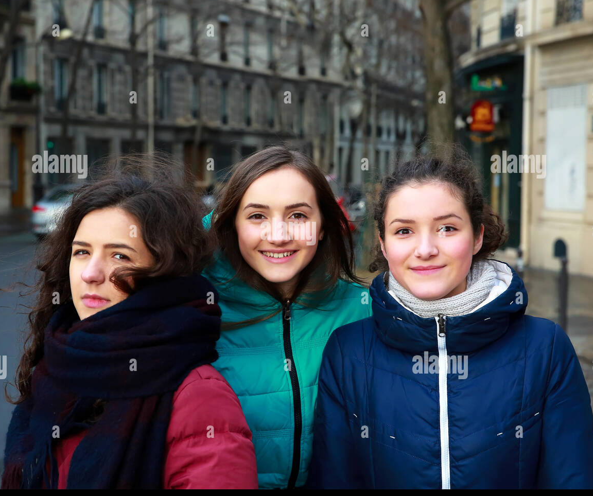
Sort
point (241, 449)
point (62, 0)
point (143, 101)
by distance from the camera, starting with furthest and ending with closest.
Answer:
point (143, 101), point (62, 0), point (241, 449)

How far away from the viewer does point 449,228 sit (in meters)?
2.50

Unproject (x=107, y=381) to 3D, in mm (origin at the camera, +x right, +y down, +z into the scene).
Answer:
(-502, 354, 2095)

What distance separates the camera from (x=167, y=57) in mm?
39967

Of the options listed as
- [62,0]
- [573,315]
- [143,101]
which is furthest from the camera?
[143,101]

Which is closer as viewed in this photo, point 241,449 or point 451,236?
point 241,449

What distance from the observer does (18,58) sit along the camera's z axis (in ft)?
112

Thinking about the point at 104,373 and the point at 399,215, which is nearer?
the point at 104,373

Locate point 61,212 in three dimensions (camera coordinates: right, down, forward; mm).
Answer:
(-778, -118, 2611)

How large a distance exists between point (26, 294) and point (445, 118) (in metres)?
7.68

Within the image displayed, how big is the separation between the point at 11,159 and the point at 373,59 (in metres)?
20.3

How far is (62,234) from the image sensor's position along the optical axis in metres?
2.48

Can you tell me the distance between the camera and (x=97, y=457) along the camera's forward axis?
2.05 meters

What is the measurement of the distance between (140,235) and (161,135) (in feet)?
136

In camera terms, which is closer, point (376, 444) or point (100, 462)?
point (100, 462)

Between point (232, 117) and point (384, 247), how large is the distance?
4584 cm

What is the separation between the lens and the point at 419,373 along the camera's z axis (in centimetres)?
242

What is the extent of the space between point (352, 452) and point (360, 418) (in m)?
0.12

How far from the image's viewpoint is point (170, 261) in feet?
7.29

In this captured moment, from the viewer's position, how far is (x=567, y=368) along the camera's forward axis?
2.38 m

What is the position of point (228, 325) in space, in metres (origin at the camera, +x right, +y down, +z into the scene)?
(-0.23, 0.26, 2.62)

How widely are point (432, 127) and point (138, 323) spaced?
26.1ft

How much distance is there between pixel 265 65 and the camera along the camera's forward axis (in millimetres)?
49503
